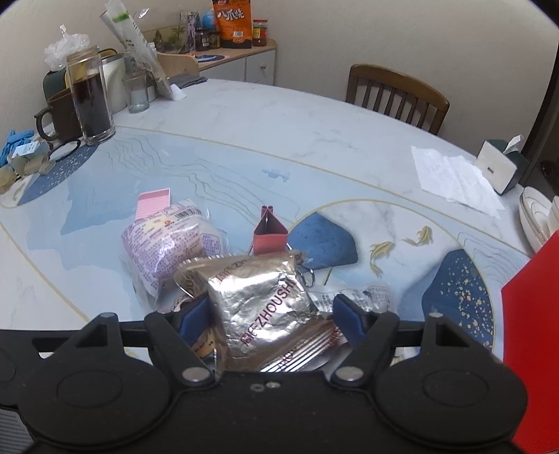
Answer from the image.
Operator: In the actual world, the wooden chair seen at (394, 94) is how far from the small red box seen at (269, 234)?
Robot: roughly 110.5cm
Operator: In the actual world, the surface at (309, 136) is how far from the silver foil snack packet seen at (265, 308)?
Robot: roughly 32.9cm
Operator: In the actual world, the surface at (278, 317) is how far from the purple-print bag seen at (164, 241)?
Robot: roughly 10.0cm
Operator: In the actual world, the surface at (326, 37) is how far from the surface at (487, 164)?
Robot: roughly 91.2cm
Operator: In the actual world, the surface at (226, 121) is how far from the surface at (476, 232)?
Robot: roughly 42.8cm
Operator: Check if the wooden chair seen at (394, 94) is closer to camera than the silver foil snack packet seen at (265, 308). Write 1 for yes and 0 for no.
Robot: 0
